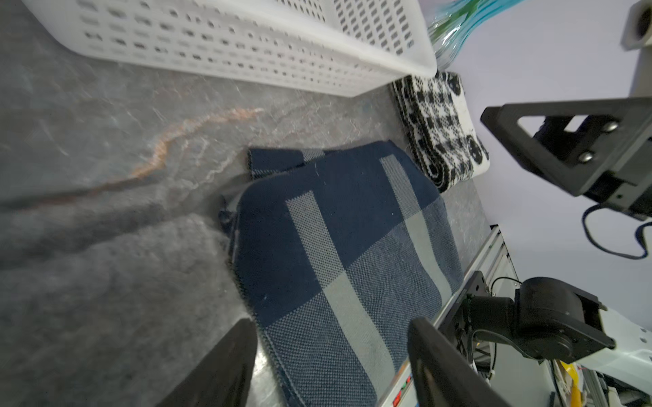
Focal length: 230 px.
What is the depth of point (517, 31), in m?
0.458
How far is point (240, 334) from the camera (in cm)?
8.5
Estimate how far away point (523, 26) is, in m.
0.452
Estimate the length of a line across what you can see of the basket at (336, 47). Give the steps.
Physical size: about 31.5 cm
Edges: (68, 48), (431, 48)
Apparent size = 431 - 68 = 363 px
